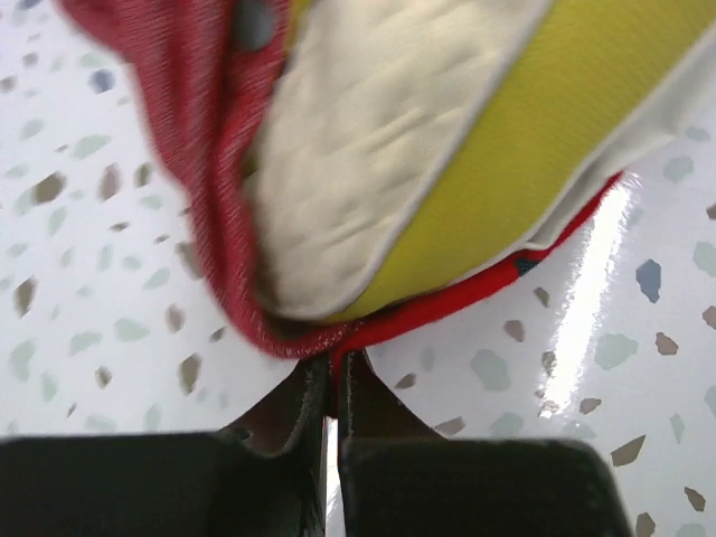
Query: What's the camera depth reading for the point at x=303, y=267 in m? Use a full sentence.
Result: From where the picture was taken, the point at x=303, y=267 is about 0.106 metres away.
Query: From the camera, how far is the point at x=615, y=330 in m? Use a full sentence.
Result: The point at x=615, y=330 appears at a camera distance of 0.200 metres.
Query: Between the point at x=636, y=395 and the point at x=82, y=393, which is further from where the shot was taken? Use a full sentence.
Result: Ranking the point at x=82, y=393 and the point at x=636, y=395 by depth, the farther comes out as the point at x=82, y=393.
